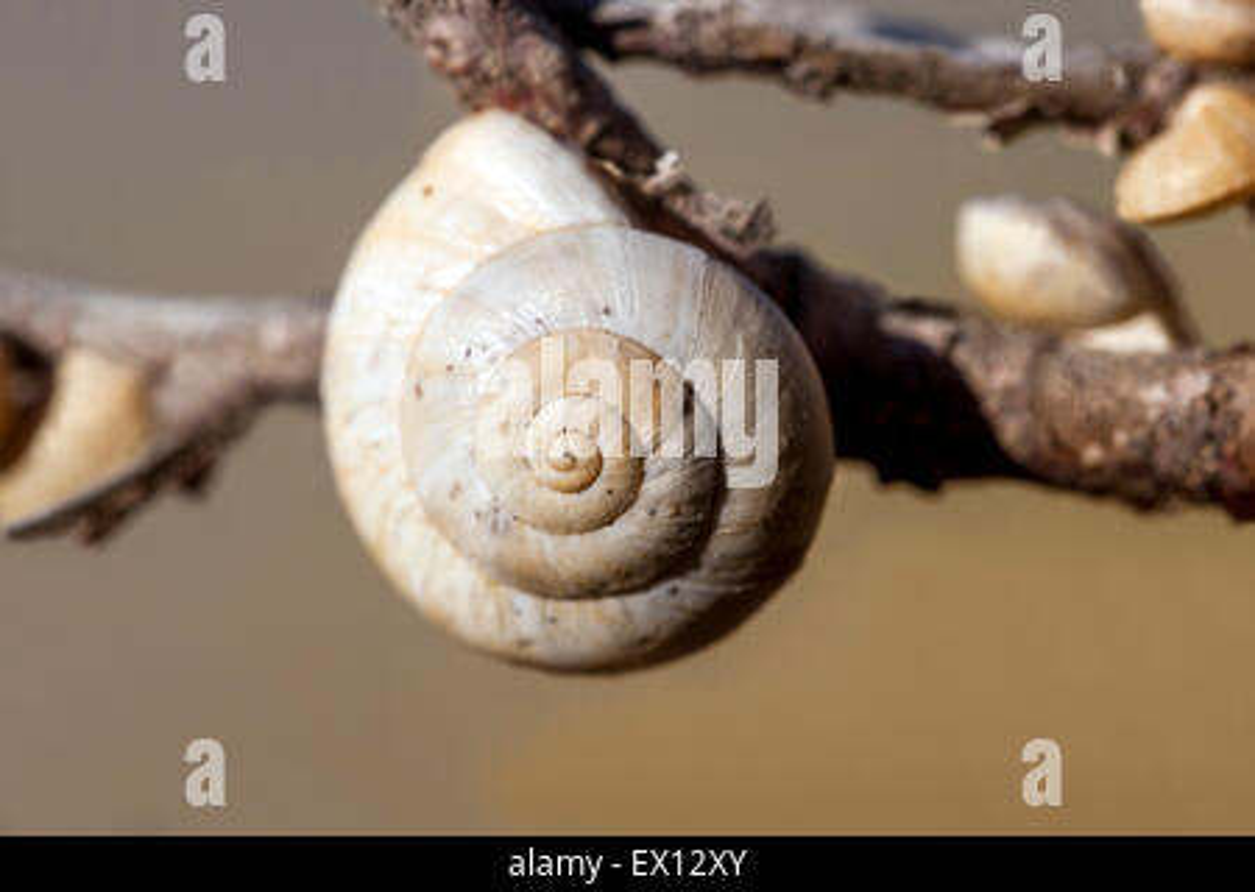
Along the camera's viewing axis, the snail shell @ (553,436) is 58mm out.
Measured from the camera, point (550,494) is 59mm away.
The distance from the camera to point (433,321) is 60mm.
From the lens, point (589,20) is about 71mm away.
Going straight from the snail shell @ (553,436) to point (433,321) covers 6mm.
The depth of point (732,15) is 73mm.
